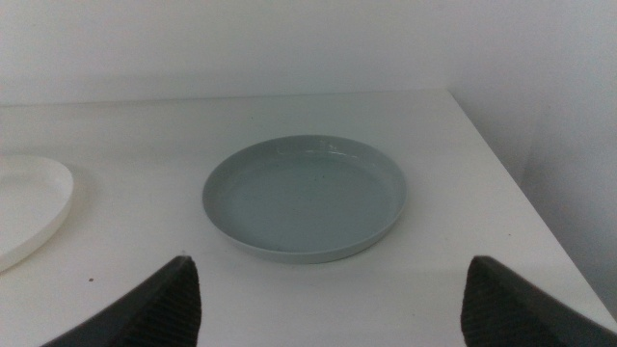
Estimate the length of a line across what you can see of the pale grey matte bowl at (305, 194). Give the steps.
Physical span ≈ 17.9 cm
Opposite edges: (202, 199), (405, 199)
Span in pixels = 405 - 202 = 203 px
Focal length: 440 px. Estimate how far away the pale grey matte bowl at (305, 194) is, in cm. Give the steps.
Distance from the camera = focal length · physical span / span in pixels = 440 · 17.9 / 203 = 38.8 cm
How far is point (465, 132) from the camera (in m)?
0.517
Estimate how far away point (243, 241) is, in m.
0.357
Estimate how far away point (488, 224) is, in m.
0.375
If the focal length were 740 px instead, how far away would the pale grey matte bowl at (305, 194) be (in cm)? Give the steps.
Distance from the camera = focal length · physical span / span in pixels = 740 · 17.9 / 203 = 65.3 cm
